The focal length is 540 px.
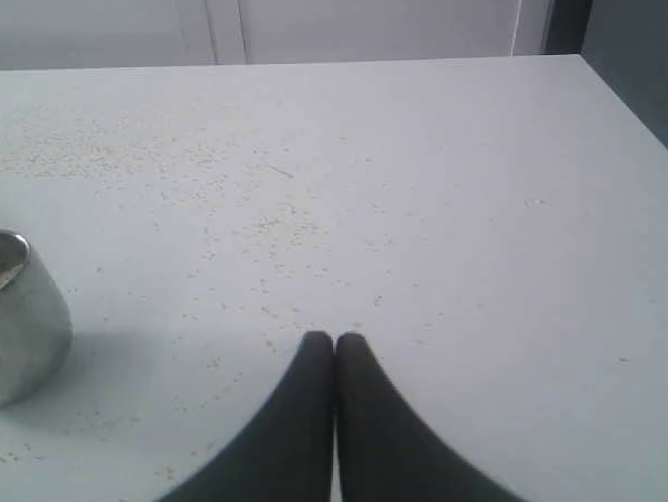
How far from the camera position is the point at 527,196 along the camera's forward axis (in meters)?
0.45

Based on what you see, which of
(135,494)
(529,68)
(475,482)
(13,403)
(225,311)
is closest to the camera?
(475,482)

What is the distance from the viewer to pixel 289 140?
0.54 m

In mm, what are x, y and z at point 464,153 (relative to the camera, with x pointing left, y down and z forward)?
(-123, -91, 508)

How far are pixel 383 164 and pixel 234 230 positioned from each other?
15.6cm

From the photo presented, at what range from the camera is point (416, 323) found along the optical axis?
1.140ft

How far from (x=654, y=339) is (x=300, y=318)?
0.21 m

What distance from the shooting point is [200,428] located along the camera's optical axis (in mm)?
295

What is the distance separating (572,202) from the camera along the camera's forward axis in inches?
17.41

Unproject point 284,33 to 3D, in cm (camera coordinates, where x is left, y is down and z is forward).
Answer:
(7.2, -31.7, 78.3)

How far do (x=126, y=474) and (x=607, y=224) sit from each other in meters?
0.37

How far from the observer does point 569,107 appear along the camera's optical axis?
0.58 metres

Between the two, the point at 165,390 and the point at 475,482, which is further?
the point at 165,390

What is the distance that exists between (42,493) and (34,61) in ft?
2.35

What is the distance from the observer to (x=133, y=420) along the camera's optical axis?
0.30m

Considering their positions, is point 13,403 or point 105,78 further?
point 105,78

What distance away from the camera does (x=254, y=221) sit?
43.7 cm
